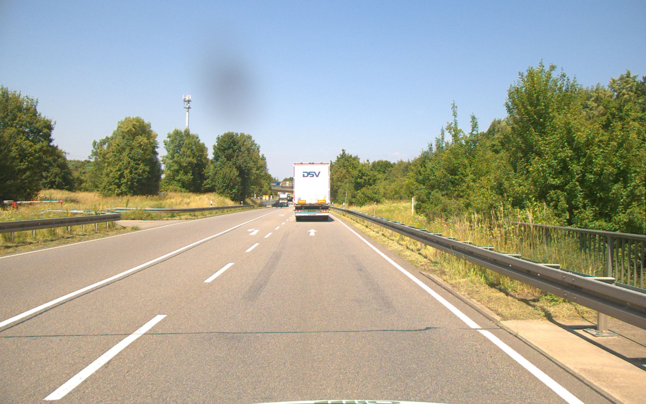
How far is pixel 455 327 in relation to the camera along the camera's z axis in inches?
263

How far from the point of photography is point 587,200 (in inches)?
596

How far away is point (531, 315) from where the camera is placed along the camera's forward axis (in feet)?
22.5

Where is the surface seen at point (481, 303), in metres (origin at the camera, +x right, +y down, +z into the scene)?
(2.24, 1.45, 7.95)

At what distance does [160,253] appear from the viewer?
49.9 feet

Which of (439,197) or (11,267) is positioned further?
(439,197)

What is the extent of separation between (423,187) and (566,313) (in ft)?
88.6

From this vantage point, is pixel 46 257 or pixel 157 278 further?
pixel 46 257

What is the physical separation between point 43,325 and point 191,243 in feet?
40.3

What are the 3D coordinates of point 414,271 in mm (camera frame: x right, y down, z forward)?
(1853, 1501, 11700)

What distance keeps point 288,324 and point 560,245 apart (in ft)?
13.2

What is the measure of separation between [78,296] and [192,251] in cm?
742

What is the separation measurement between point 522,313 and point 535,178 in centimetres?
984

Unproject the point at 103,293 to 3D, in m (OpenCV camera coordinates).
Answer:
(-3.62, 1.44, 8.73)

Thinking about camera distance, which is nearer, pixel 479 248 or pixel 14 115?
pixel 479 248

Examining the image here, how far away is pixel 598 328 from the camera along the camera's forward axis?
6.25 meters

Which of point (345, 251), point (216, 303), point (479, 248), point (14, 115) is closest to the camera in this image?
point (216, 303)

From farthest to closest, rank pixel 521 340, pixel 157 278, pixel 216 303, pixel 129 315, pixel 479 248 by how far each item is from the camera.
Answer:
pixel 157 278 > pixel 479 248 > pixel 216 303 > pixel 129 315 > pixel 521 340

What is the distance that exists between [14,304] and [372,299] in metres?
5.18

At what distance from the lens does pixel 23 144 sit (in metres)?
45.2

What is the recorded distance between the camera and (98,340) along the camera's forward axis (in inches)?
229

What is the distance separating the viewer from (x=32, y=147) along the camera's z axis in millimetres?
45962

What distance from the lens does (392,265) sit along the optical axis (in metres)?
12.8
